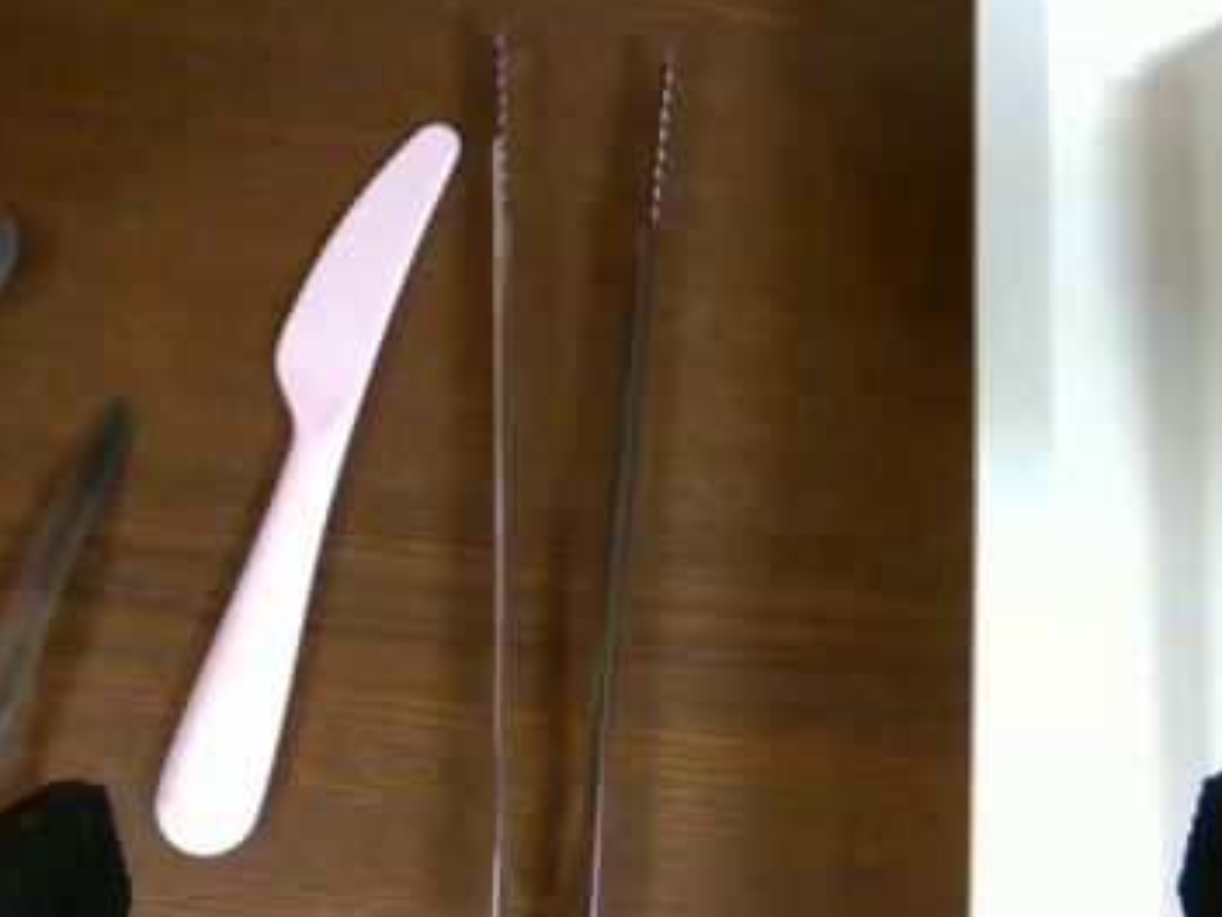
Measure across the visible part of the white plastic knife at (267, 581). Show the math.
Real size ~ 16.3 cm
Edge pixels: (187, 848), (397, 153)
Apparent size = sqrt((397 - 187)**2 + (848 - 153)**2) = 726 px
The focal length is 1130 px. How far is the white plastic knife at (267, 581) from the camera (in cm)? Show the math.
Depth = focal length * real size / apparent size = 1130 * 16.3 / 726 = 25.4 cm
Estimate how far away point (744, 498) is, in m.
0.27
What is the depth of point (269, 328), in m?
0.26
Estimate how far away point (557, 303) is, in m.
0.27
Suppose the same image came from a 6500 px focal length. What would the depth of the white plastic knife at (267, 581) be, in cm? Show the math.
Depth = focal length * real size / apparent size = 6500 * 16.3 / 726 = 145.9 cm
